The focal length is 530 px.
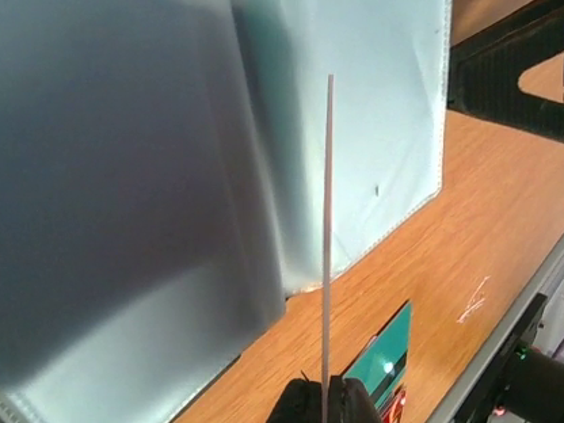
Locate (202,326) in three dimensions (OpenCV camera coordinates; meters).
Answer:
(-0.017, 0.025, 0.117)

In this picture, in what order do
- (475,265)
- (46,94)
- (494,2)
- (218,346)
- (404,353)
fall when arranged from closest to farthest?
(46,94) < (218,346) < (494,2) < (404,353) < (475,265)

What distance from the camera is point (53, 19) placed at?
7.2 centimetres

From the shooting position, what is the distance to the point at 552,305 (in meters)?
0.641

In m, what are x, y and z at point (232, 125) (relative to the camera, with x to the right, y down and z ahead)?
(-0.009, -0.016, 0.102)

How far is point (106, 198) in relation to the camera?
87 millimetres

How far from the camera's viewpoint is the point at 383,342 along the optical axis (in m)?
0.230

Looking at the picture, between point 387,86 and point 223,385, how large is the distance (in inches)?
3.58

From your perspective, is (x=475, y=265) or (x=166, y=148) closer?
(x=166, y=148)

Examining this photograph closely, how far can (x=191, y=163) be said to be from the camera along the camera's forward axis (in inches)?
3.89

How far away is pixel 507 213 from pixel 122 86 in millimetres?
295

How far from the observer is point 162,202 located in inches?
3.81

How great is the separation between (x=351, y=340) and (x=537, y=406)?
32.4 cm

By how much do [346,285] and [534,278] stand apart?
1.285 feet

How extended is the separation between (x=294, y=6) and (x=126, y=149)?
0.132ft

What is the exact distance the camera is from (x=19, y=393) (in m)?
0.088

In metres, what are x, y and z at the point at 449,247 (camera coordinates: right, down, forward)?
(0.084, 0.018, 0.259)

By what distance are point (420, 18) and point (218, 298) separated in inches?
3.22

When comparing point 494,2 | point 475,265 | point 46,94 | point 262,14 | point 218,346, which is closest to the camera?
point 46,94

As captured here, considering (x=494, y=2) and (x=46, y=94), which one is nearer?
(x=46, y=94)

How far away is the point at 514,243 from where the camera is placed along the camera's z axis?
369 millimetres

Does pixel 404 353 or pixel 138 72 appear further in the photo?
pixel 404 353

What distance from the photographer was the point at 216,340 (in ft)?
0.403
